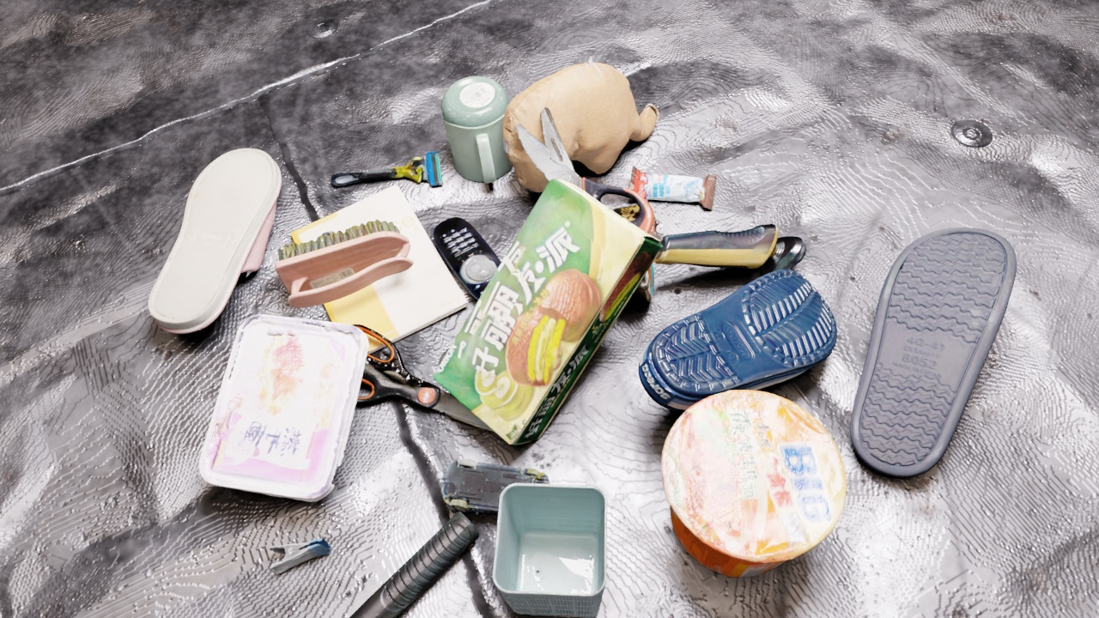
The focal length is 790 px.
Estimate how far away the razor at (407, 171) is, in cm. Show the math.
Opposite edges: (332, 175), (442, 175)
Actual size parallel to the image plane ≈ 13.8 cm
Size in the image = 442 - 332 = 110 px
Depth = focal length · actual size / size in the image = 790 · 13.8 / 110 = 99.1 cm
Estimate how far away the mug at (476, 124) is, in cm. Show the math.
Opposite edges: (472, 76), (478, 182)
Actual size parallel to the image plane ≈ 13.0 cm
Size in the image = √((478 - 472)² + (182 - 76)²) = 106 px
Depth = focal length · actual size / size in the image = 790 · 13.0 / 106 = 96.9 cm
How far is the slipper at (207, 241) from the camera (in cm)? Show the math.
Opposite edges: (256, 148), (184, 333)
Actual size parallel to the image plane ≈ 23.4 cm
Size in the image = √((256 - 184)² + (333 - 148)²) = 199 px
Depth = focal length · actual size / size in the image = 790 · 23.4 / 199 = 92.9 cm
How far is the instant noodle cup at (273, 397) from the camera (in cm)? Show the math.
Opposite edges: (305, 318), (261, 493)
Actual size parallel to the image plane ≈ 18.0 cm
Size in the image = √((305 - 261)² + (493 - 318)²) = 180 px
Depth = focal length · actual size / size in the image = 790 · 18.0 / 180 = 79.0 cm
